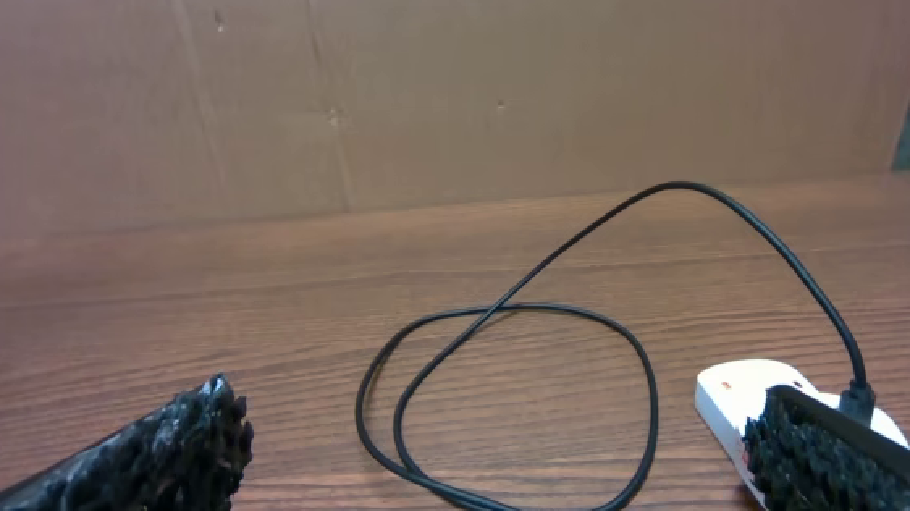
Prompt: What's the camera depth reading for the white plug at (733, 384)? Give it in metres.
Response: 0.304

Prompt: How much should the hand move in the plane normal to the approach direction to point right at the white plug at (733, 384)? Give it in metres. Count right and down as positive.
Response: (0.130, 0.143)

